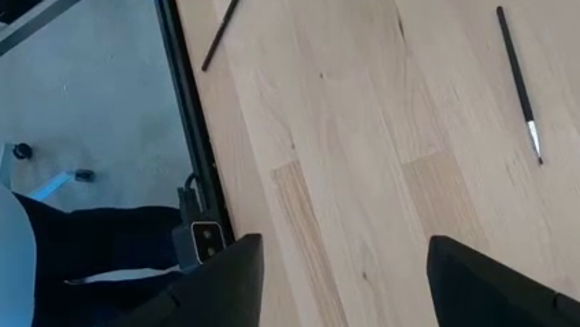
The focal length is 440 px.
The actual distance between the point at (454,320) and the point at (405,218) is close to 31.3 centimetres.
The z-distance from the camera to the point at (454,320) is 8.8 centimetres.
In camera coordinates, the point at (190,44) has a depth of 53.0 centimetres.
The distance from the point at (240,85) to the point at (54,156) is 163.4 centimetres.
